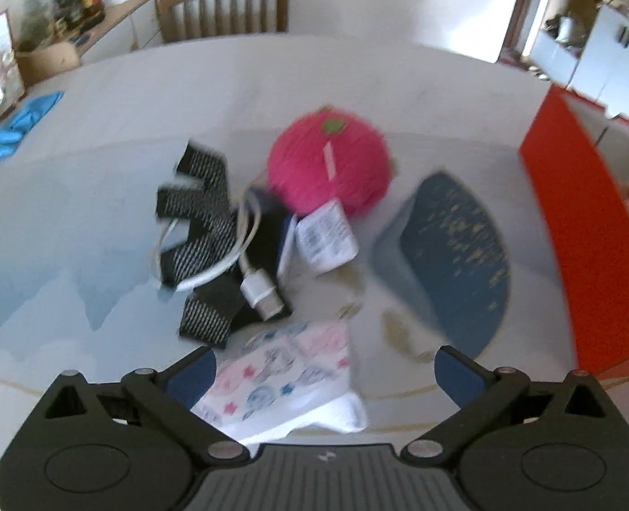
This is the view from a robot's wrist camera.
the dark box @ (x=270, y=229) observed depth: 23.7 centimetres
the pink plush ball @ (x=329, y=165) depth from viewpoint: 22.5 centimetres
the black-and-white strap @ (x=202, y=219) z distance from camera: 20.1 centimetres
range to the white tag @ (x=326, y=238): 24.7 centimetres
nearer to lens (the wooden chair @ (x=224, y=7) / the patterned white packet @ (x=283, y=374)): the patterned white packet
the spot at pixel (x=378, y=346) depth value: 22.8 centimetres
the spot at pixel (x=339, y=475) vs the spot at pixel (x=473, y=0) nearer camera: the spot at pixel (x=339, y=475)
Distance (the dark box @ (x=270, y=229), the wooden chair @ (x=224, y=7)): 109.3 centimetres
